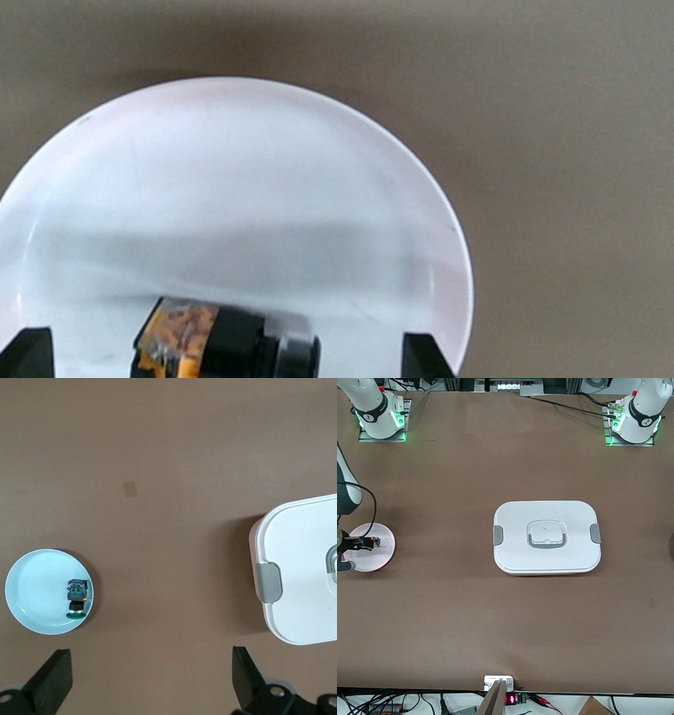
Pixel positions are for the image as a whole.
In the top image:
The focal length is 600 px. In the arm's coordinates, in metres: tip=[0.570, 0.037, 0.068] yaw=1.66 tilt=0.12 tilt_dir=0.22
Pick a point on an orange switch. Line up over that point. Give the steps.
Orange switch: at (224, 363)
Where the gripper would land: (239, 239)
Offset right in the picture ≈ -0.005 m
Offset up in the picture ≈ -0.033 m
Picture right, in the arm's axes = (cos(yaw), sin(yaw)) = (cos(1.66), sin(1.66)) = (-0.089, 0.996)
Picture up, in the arm's axes = (-sin(yaw), cos(yaw)) = (-0.996, -0.089)
Move = offset right × picture right + offset up × picture up = -0.005 × (-0.089, 0.996) + (-0.033) × (-0.996, -0.089) = (0.033, -0.002) m
Goal = tip + move = (0.570, 0.037) + (0.033, -0.002) = (0.603, 0.035) m
Length of the move = √(0.033² + (-0.002)²) = 0.033 m
Lined up before moving (within 0.02 m)? 0.033 ≥ 0.02, so no
